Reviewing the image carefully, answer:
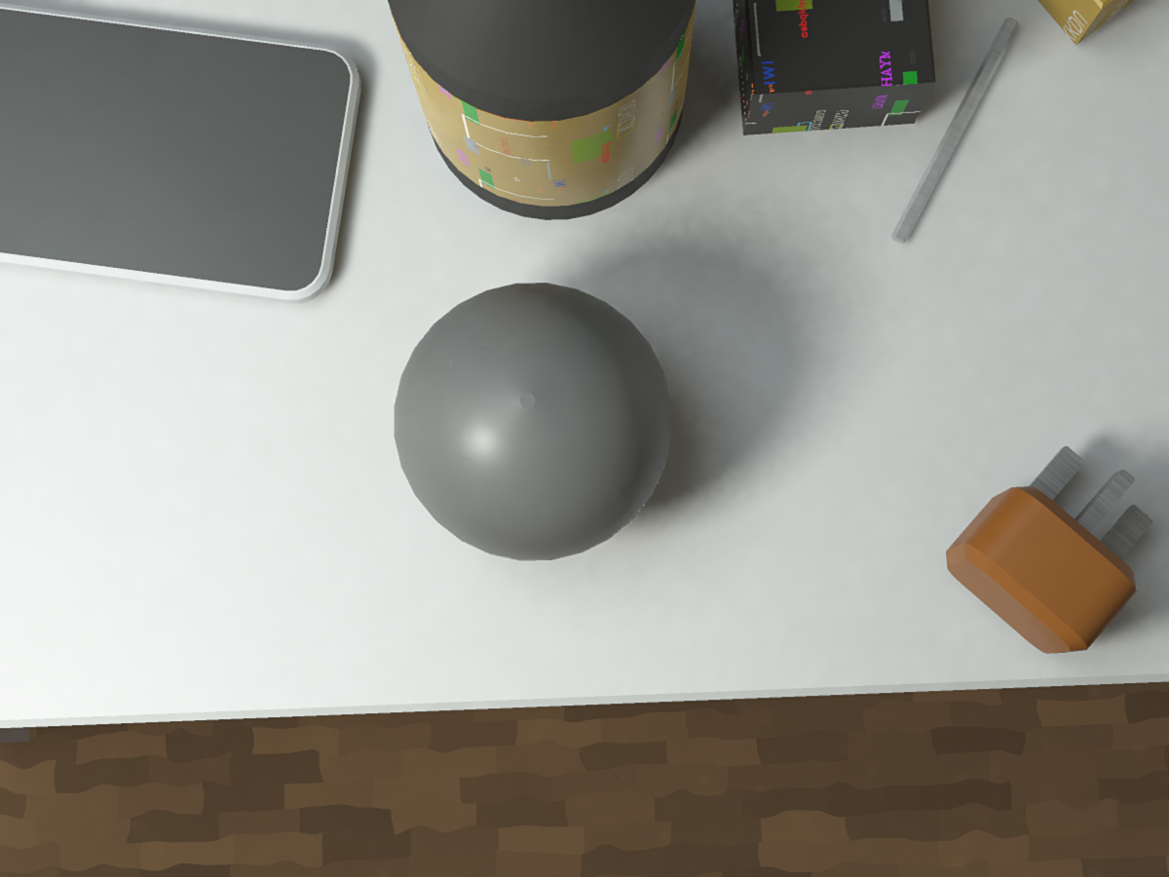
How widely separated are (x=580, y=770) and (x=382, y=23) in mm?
895

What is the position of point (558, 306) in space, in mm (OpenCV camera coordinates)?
(-6, -30, 459)

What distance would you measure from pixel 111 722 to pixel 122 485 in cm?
6.0

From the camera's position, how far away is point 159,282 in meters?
0.51

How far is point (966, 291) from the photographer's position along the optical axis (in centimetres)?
51.4

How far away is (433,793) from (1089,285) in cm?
91.6

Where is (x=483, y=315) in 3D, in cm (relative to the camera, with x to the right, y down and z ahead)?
(-2.3, -2.8, 45.8)

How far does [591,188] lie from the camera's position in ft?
1.61

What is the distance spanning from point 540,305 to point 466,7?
3.13 inches

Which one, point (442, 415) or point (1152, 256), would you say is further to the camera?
point (1152, 256)

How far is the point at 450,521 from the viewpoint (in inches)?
18.26

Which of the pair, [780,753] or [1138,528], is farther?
[780,753]

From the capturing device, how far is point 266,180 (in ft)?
1.68

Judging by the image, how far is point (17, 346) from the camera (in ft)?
1.69

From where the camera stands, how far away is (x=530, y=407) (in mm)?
444

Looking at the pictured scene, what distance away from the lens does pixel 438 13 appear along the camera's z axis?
1.342 ft
